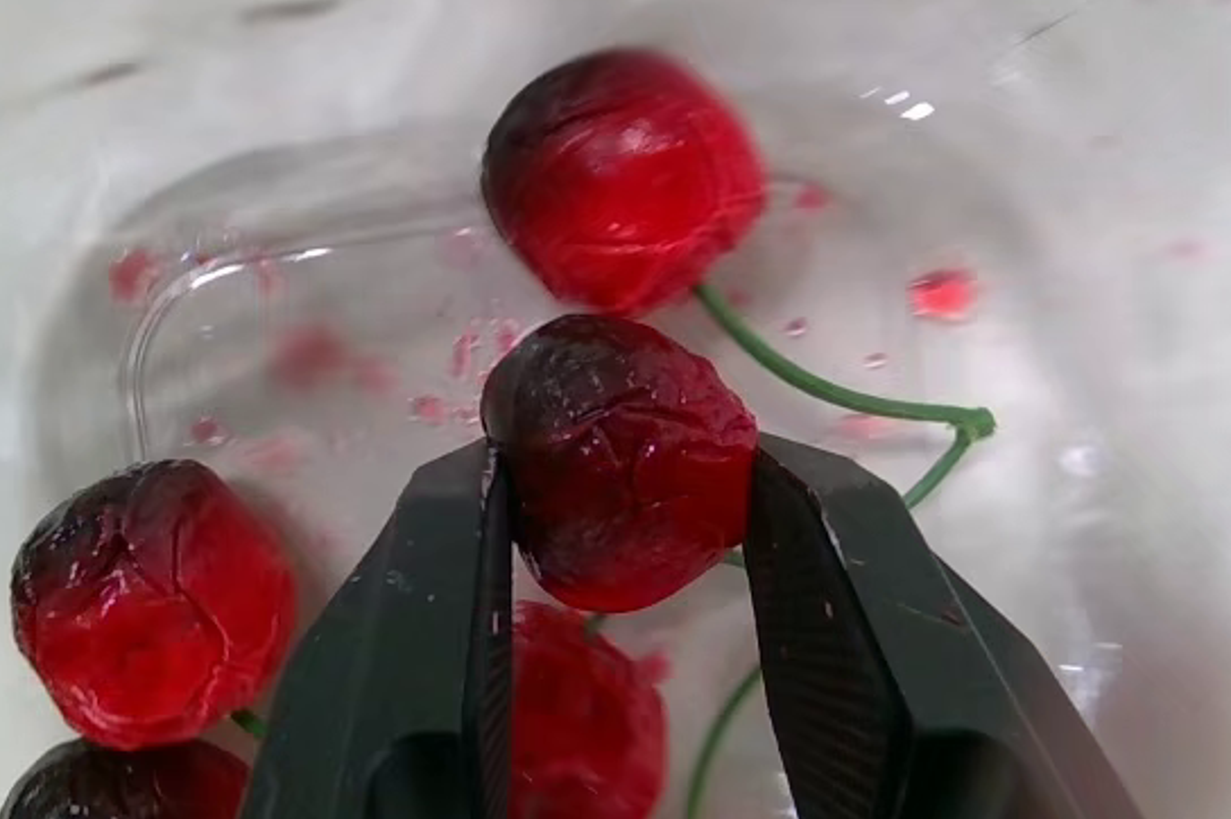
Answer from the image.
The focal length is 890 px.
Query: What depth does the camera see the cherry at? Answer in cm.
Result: ~8.5cm.
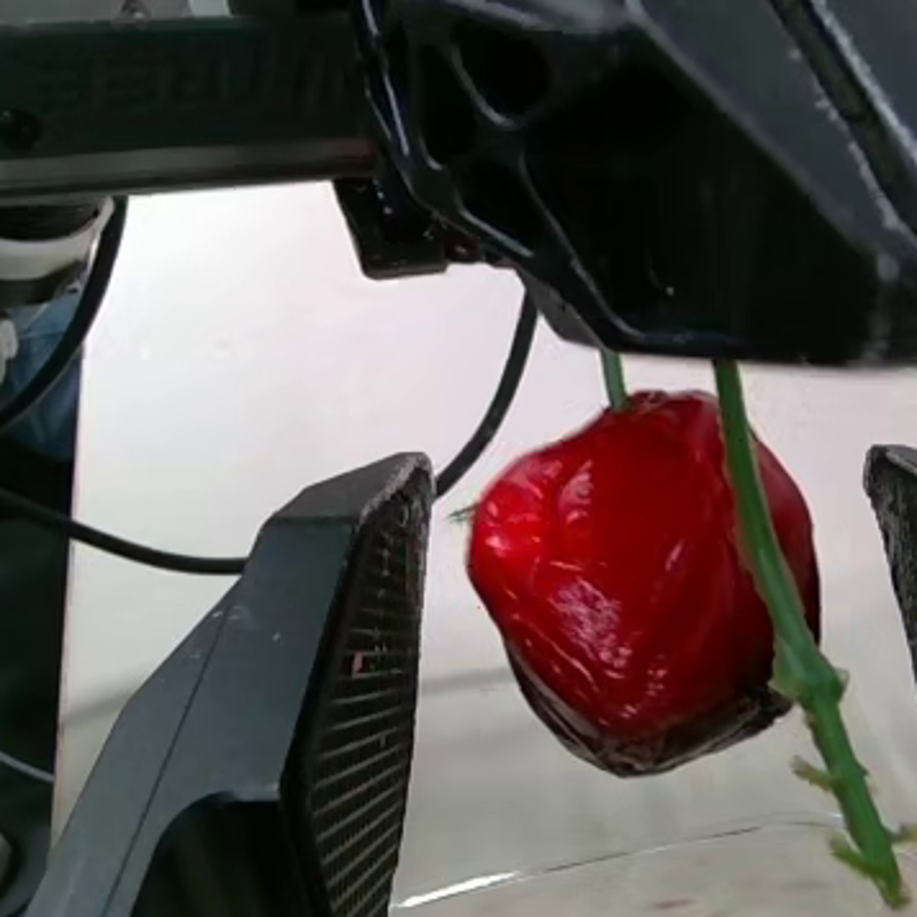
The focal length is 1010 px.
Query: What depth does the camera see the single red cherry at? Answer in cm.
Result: ~7.9cm.
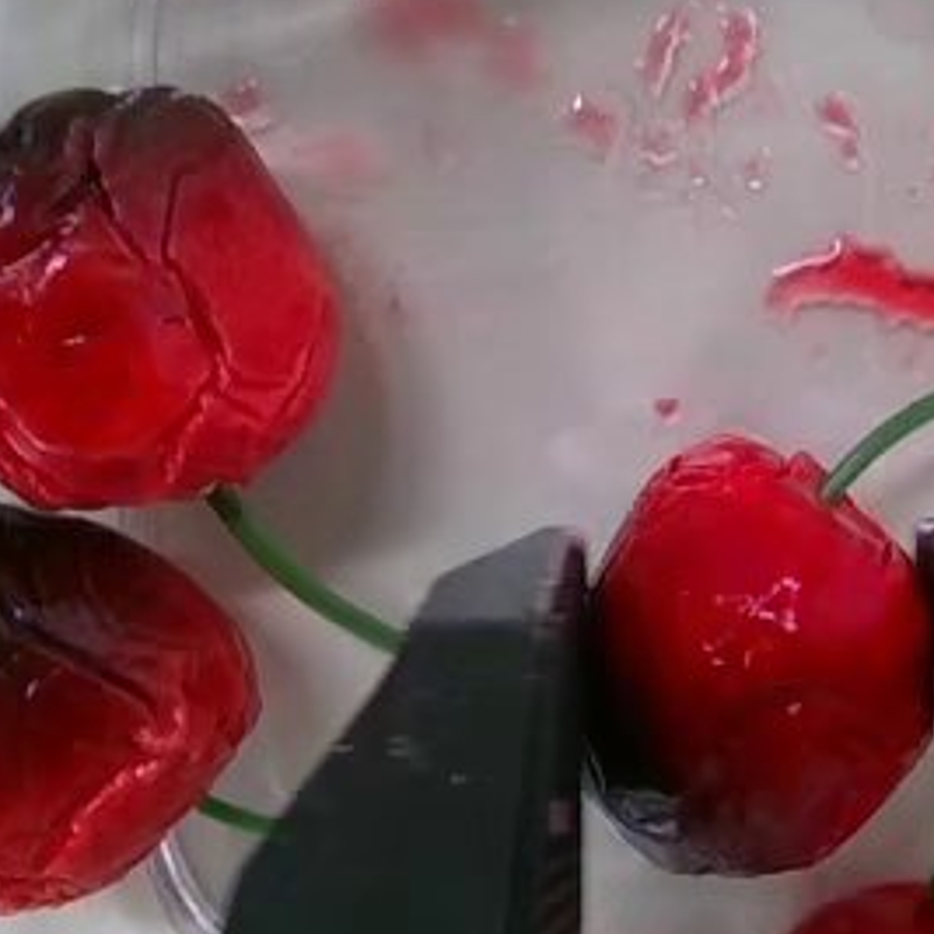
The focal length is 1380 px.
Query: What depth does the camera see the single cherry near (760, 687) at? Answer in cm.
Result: ~8.9cm.
